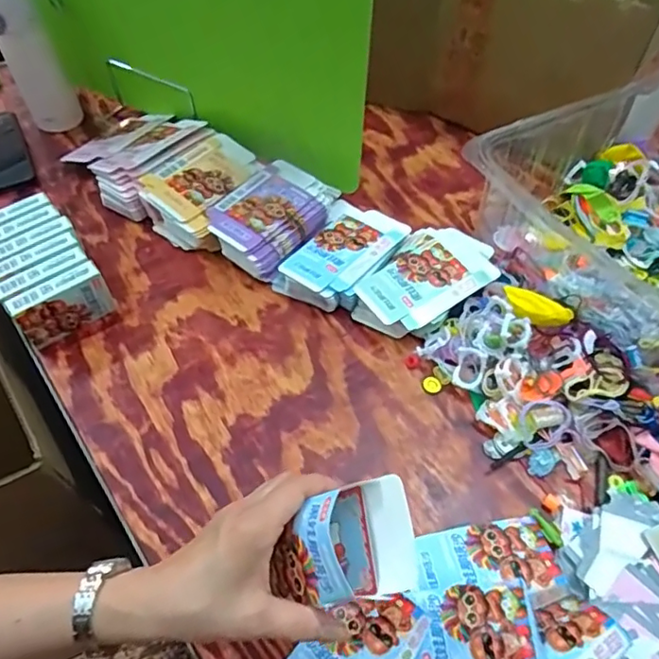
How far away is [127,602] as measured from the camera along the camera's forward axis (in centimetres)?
33.3

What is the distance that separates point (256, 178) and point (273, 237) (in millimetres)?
100

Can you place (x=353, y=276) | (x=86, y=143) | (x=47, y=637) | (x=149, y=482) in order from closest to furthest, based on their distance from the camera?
(x=47, y=637)
(x=149, y=482)
(x=353, y=276)
(x=86, y=143)

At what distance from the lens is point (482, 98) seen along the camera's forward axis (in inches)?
33.64

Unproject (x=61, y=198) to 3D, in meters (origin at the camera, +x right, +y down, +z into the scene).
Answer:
(-0.362, -0.178, 0.773)

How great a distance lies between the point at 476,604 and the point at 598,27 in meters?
0.632

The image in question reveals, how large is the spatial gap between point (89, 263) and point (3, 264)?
0.089 meters

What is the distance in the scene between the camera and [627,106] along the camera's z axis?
0.698m

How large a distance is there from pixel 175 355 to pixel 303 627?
1.124 ft

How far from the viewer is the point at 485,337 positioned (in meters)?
0.573

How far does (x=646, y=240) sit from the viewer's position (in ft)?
2.219

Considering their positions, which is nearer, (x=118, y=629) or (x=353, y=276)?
(x=118, y=629)

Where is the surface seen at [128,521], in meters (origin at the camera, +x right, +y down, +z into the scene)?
(-0.180, 0.171, 0.510)

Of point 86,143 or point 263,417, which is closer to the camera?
point 263,417

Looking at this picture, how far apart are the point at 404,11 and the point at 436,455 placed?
0.587 m

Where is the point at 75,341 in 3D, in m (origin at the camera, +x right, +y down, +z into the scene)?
(-0.277, 0.013, 0.622)

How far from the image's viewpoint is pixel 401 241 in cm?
66.3

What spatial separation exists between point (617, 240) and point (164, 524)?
1.960 ft

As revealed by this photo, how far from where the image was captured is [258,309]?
0.646 metres

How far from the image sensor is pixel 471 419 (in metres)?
0.576

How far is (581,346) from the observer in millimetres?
556

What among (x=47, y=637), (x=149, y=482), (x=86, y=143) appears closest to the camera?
(x=47, y=637)

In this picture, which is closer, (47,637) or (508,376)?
(47,637)
